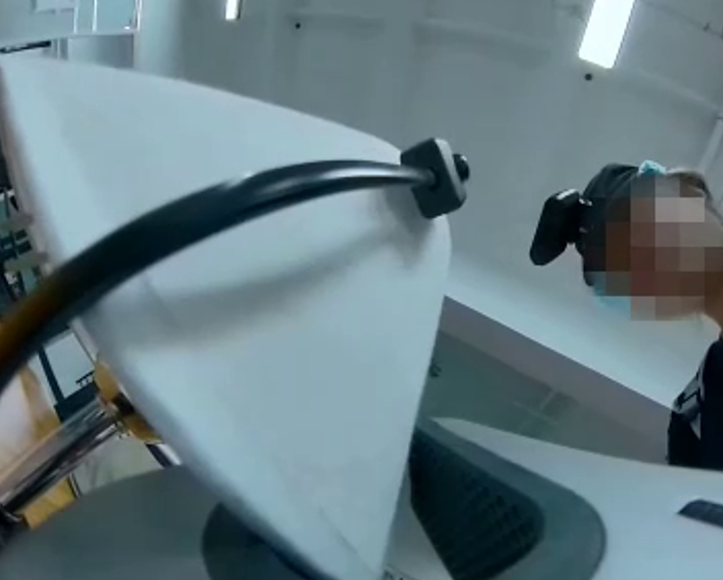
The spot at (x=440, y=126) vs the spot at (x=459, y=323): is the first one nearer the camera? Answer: No.
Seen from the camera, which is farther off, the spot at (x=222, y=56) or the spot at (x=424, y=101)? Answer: The spot at (x=222, y=56).
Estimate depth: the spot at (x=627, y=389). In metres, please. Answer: 1.10 m.
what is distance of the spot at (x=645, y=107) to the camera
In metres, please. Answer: 1.36 m.
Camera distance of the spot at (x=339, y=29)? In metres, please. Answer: 2.47 m.
